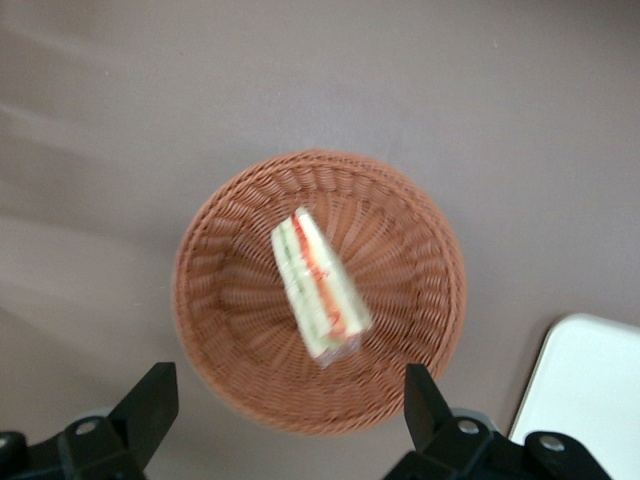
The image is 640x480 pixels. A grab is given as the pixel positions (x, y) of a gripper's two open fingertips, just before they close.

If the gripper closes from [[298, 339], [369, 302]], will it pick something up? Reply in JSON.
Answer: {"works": true}

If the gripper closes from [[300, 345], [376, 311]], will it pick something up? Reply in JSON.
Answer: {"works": true}

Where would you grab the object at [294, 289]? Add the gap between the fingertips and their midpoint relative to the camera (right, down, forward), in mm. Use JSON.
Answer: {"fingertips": [[296, 336], [365, 295]], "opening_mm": 71, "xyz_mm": [7, 63, 341]}

